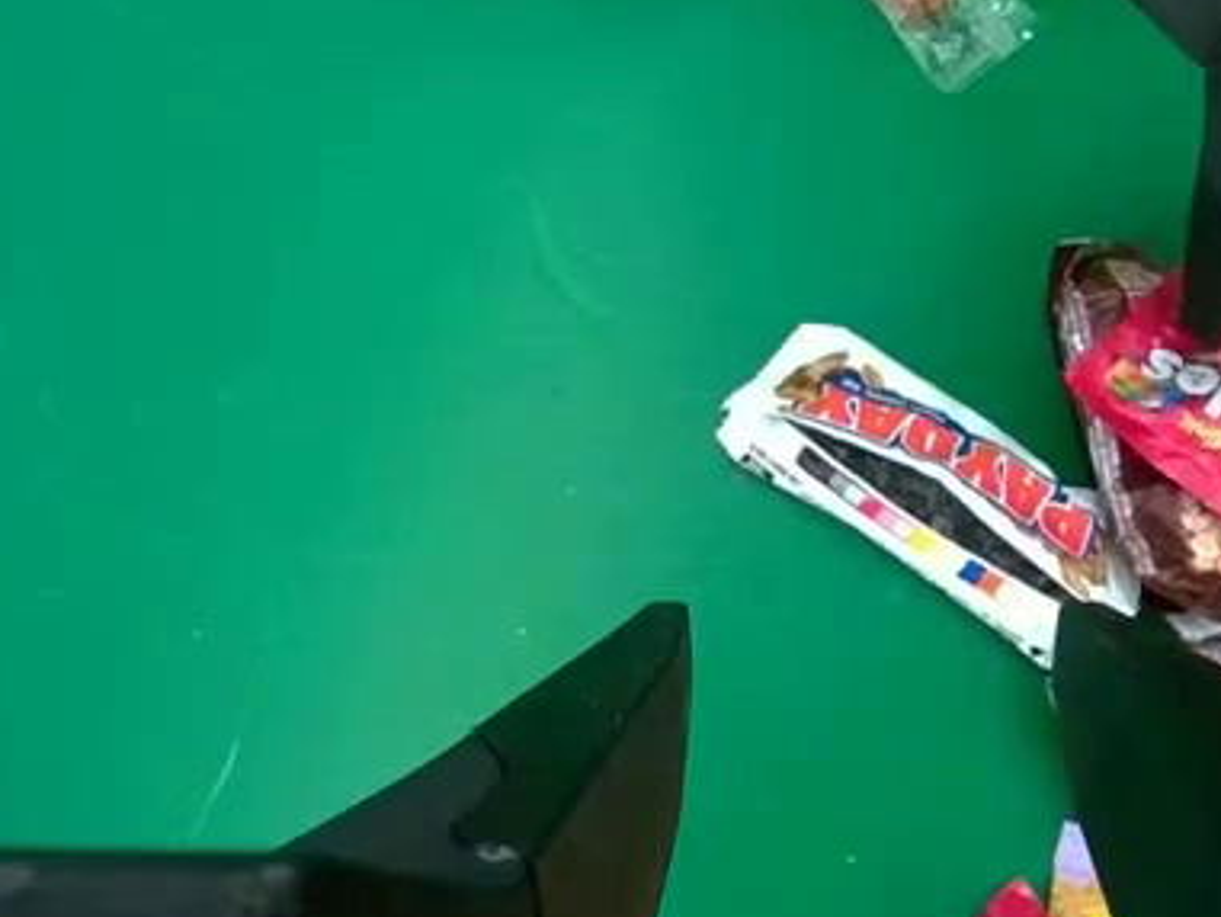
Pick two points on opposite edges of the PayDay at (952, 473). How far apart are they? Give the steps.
True span ≈ 3.7 cm
Edges: (897, 557), (988, 421)
Span in pixels = √((988 - 897)² + (557 - 421)²) = 164 px
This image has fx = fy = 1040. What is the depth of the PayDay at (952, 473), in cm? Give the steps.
Distance from the camera = focal length × true span / span in pixels = 1040 × 3.7 / 164 = 23.5 cm
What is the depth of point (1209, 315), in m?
0.226
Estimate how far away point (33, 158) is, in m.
0.258
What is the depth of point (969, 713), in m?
0.234
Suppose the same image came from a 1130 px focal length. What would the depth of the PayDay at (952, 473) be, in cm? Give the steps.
Distance from the camera = focal length × true span / span in pixels = 1130 × 3.7 / 164 = 25.5 cm
